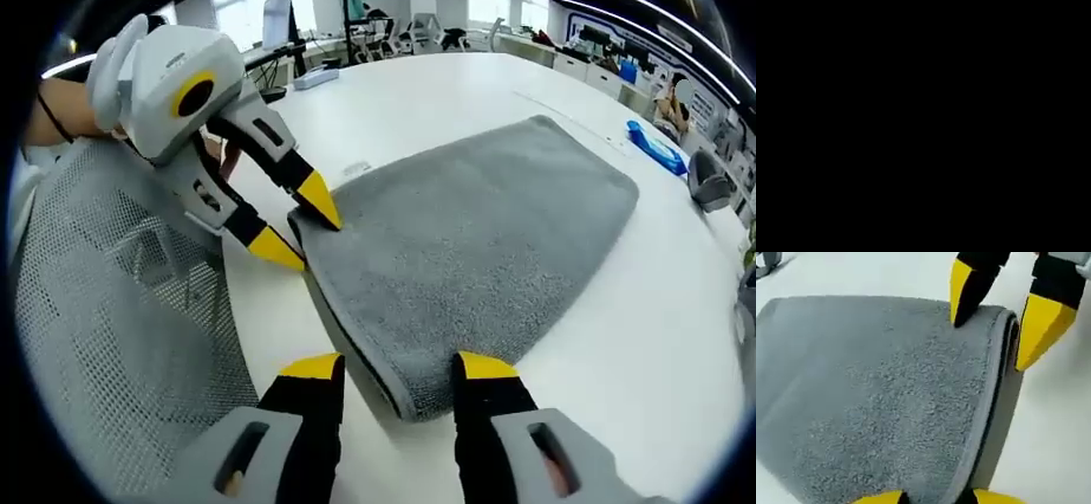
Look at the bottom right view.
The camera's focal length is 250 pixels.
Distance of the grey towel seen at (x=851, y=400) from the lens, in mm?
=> 162
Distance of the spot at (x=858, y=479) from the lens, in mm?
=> 125
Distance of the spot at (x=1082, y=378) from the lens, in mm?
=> 143
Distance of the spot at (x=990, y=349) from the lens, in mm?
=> 153
